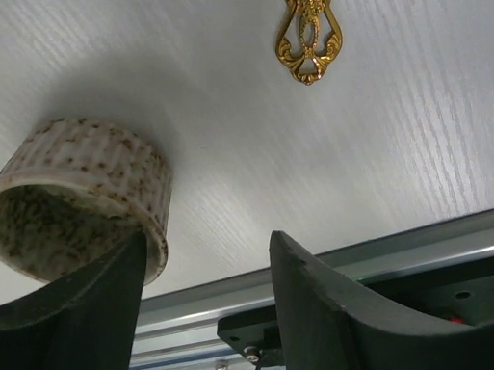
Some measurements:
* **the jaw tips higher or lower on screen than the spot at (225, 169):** Lower.
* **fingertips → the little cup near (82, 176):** 5 cm.
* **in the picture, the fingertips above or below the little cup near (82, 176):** Below.
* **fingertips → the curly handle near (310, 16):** 9 cm.
